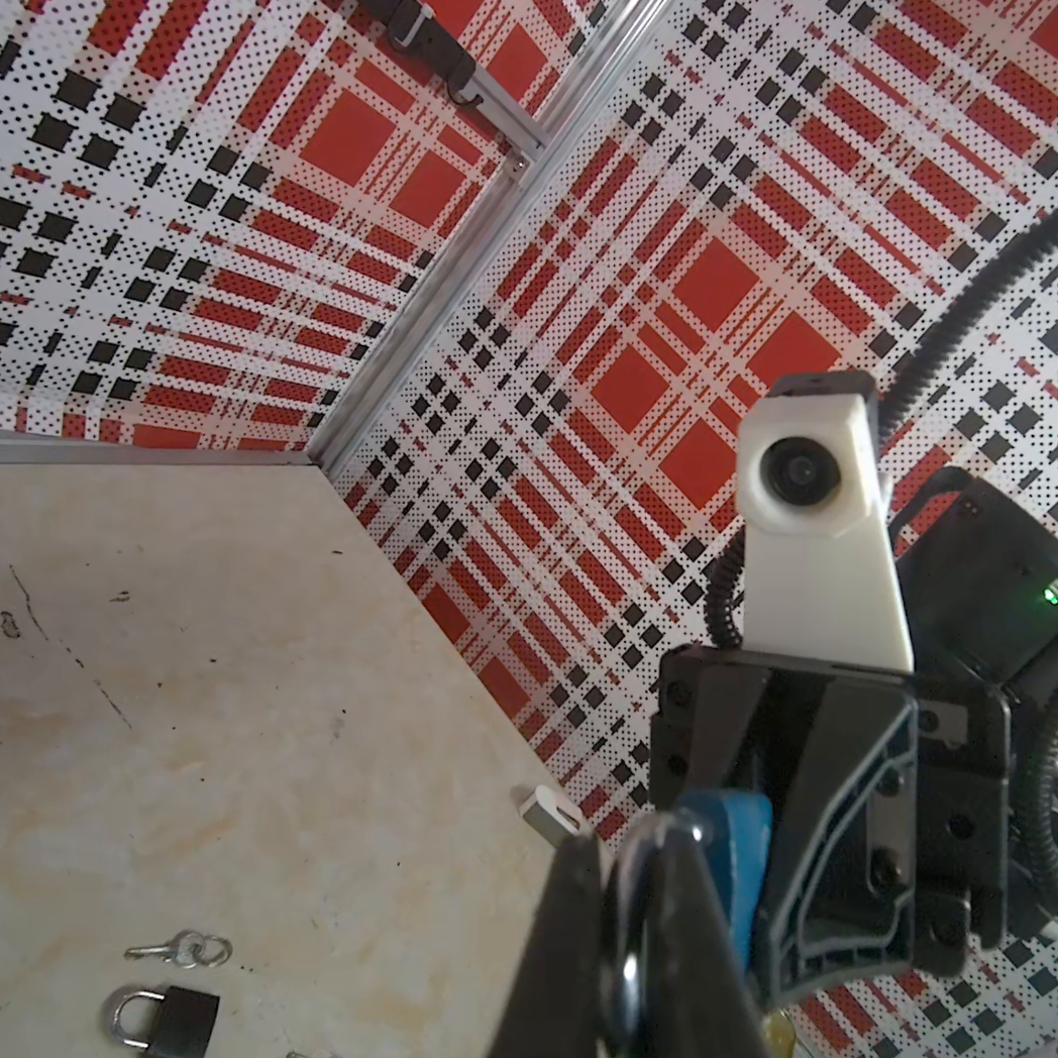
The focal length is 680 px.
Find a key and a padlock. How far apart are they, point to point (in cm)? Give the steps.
Key: pixel (190, 951), depth ≈ 39.8 cm
Padlock: pixel (183, 1010), depth ≈ 36.9 cm
Offset across the image ≈ 1.8 cm
Depth offset = 39.8 - 36.9 = 2.9 cm
Distance = sqrt(offset across the image^2 + depth offset^2) = sqrt(1.8^2 + 2.9^2) = 3.4 cm
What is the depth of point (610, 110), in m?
0.77
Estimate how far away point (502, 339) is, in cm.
82.1
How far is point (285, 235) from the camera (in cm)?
64.9
